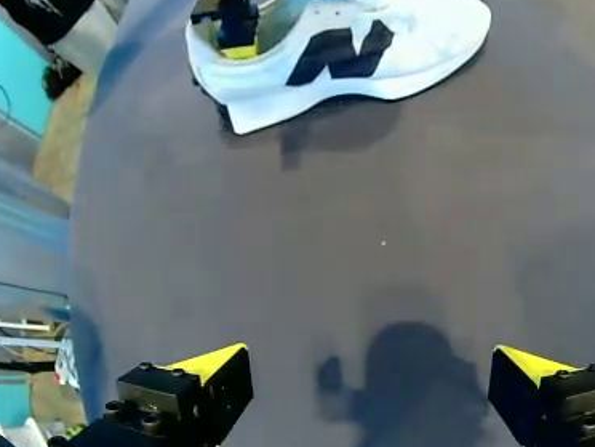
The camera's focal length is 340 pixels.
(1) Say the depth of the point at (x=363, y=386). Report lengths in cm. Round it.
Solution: 24
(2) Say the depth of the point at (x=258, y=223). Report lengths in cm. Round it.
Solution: 30
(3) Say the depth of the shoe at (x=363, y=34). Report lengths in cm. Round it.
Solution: 24
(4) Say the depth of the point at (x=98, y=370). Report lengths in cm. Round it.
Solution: 32
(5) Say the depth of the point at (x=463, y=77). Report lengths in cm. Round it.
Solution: 28
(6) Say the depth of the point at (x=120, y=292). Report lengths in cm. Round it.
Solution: 34
